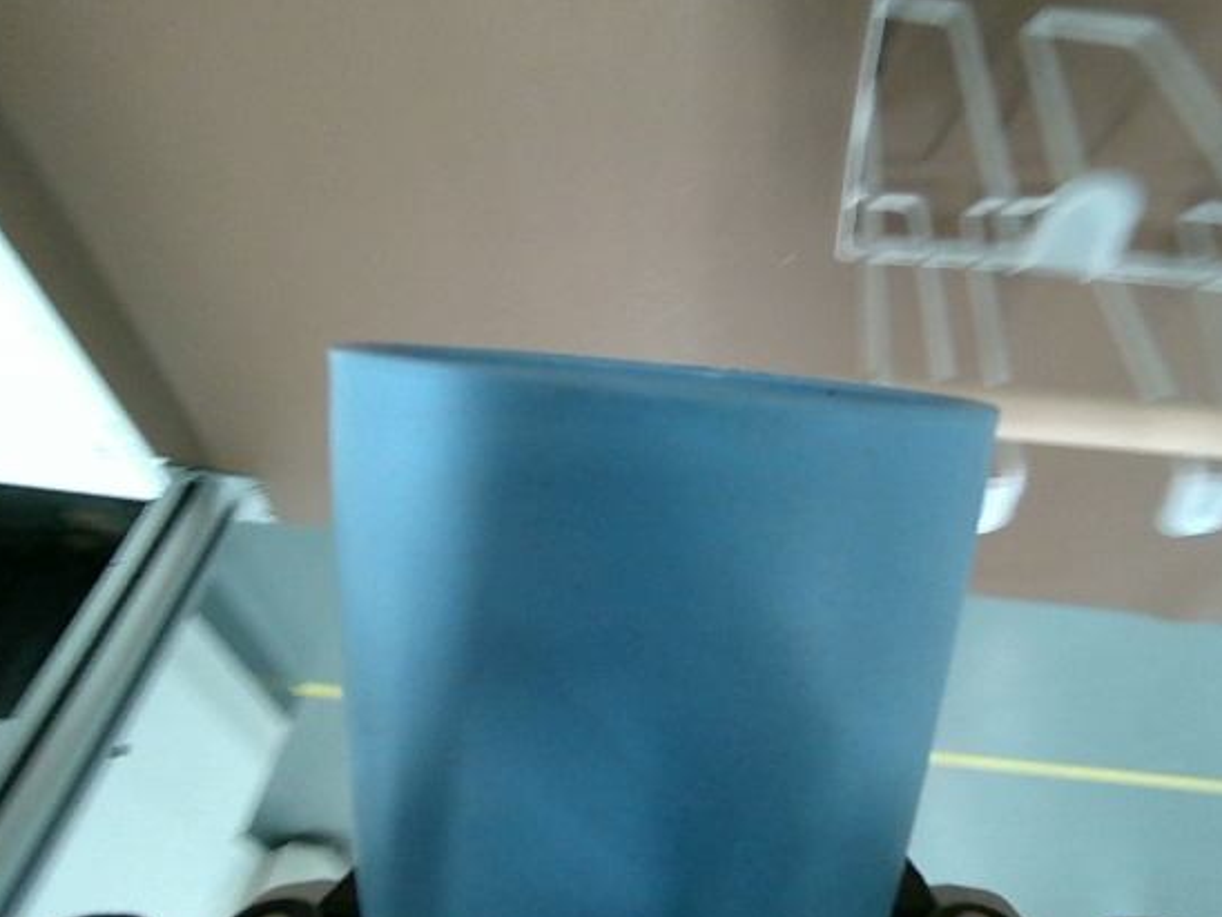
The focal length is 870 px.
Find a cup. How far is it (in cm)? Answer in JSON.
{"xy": [652, 681], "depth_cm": 8.6}
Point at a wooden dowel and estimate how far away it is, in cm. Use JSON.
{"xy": [1203, 425], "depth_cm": 22.1}
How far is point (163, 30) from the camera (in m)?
0.344
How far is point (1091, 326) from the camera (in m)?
0.407
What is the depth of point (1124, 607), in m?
0.587
